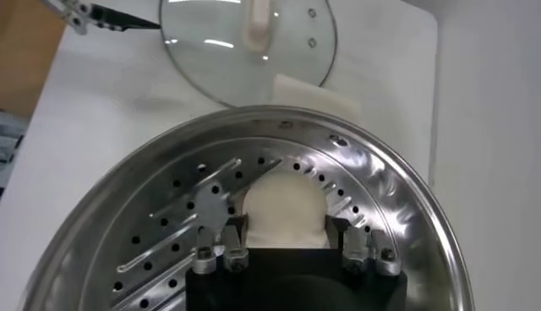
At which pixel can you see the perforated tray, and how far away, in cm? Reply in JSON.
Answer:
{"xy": [161, 228], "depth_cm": 22.7}

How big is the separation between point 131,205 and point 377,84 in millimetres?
433

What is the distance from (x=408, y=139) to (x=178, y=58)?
398mm

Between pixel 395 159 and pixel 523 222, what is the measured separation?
29.4cm

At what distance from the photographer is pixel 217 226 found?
0.238 m

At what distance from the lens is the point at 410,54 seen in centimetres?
51.9

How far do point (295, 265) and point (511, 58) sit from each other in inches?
18.38

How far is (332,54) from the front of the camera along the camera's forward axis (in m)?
0.470

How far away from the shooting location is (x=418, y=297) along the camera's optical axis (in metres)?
0.227

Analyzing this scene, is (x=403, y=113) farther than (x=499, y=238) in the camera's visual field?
Yes

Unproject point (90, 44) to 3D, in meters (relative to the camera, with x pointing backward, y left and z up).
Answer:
(-0.383, 0.252, 0.158)

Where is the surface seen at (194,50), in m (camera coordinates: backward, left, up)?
(-0.413, 0.117, 0.160)

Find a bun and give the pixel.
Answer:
[284,211]

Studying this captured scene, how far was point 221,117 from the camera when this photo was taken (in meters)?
0.187

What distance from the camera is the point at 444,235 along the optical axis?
21.4 centimetres

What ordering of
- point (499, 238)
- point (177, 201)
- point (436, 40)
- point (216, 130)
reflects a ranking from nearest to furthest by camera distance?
point (216, 130) → point (177, 201) → point (499, 238) → point (436, 40)

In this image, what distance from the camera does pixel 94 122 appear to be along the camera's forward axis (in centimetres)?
36.7

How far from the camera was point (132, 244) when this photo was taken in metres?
0.220

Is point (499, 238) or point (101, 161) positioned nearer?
point (101, 161)
